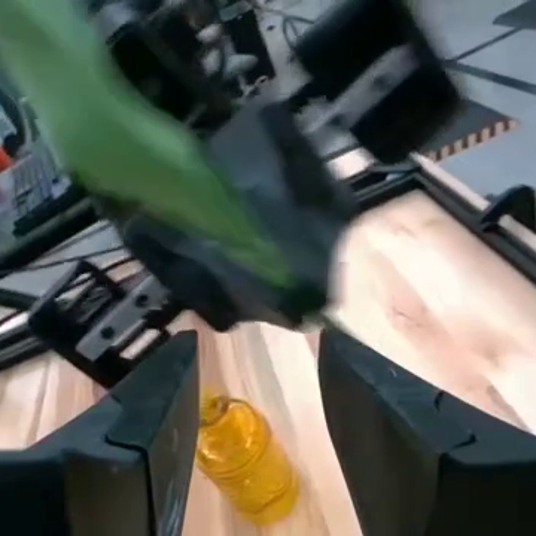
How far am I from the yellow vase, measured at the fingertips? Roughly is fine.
27 centimeters
